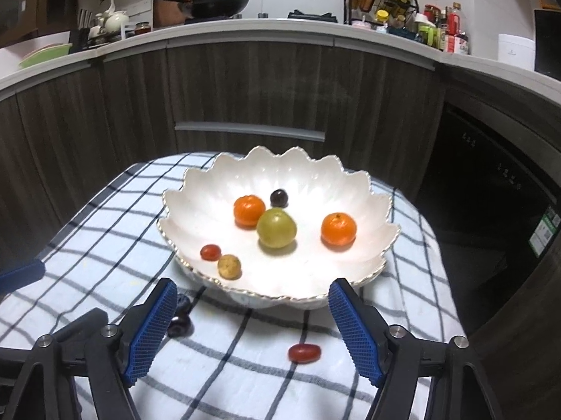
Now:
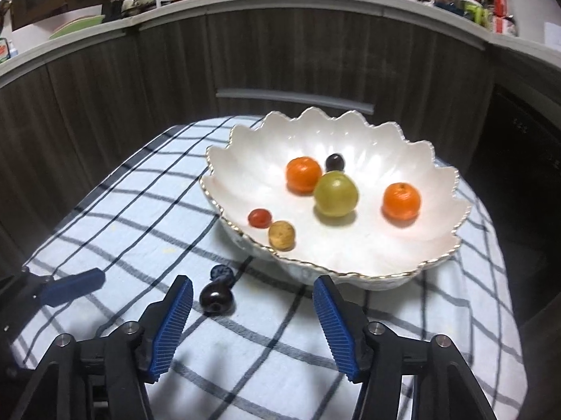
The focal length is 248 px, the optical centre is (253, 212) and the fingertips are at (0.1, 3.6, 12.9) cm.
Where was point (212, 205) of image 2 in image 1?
[168, 243]
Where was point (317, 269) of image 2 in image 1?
[252, 294]
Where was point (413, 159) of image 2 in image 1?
[351, 189]
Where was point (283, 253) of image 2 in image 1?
[229, 282]
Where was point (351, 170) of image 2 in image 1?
[293, 203]
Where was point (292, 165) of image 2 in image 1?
[238, 204]
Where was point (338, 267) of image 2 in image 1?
[279, 291]
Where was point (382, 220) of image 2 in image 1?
[321, 247]
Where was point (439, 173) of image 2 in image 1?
[374, 201]
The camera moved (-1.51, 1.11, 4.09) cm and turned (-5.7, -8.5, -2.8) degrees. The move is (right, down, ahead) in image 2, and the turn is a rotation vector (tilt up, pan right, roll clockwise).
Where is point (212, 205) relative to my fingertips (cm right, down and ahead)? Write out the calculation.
Match in image 1: (168, 243)
Lens distortion: too large to triangulate
Depth ~ 20.8 cm
Right of the camera = (x - centre x) * depth / focal length = (212 - 253) * 20.8 / 248 = -3.4 cm
Down from the camera = (y - centre y) * depth / focal length = (205 - 212) * 20.8 / 248 = -0.6 cm
Offset = (right, down, depth) - fingertips = (-3.4, -0.6, 20.8) - (0.1, 3.6, 12.9) = (-3.5, -4.2, 7.9) cm
Between the fingers? no
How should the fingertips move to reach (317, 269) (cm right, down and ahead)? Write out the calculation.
Match in image 1: (252, 294)
Lens distortion: too large to triangulate
Depth ~ 13.8 cm
Right of the camera ~ 3.8 cm
Down from the camera ~ 3.3 cm
Offset = (right, down, depth) - fingertips = (3.8, 3.3, 13.8) - (0.1, 3.6, 12.9) = (3.7, -0.3, 0.9) cm
Between the fingers? maybe
